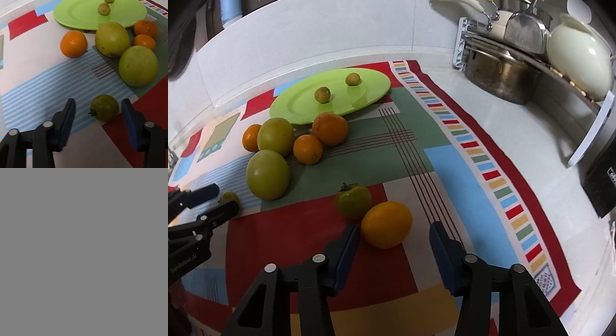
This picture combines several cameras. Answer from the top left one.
Any idea how wide the small green tomato at (104, 107) is in cm? No need to be exact. Number only.
3

Estimate how far from the lens the small green tomato at (104, 107) is. Report lengths in cm. No need to be exact. Number only.
11

